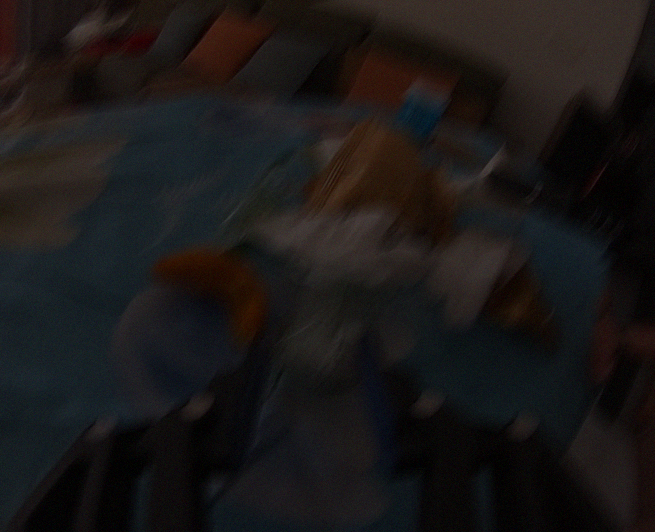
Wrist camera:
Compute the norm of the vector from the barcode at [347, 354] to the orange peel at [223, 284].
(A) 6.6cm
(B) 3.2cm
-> (A)
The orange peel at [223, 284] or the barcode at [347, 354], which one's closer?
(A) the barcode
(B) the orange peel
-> (A)
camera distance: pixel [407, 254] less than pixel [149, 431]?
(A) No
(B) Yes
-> (A)
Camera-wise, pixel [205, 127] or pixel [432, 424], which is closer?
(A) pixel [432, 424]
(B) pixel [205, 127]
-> (A)
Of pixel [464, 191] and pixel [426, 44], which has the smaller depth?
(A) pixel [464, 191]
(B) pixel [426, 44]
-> (A)
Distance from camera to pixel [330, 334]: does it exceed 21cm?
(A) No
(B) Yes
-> (A)
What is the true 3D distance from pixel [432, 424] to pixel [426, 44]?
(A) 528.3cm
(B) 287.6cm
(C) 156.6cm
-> (C)
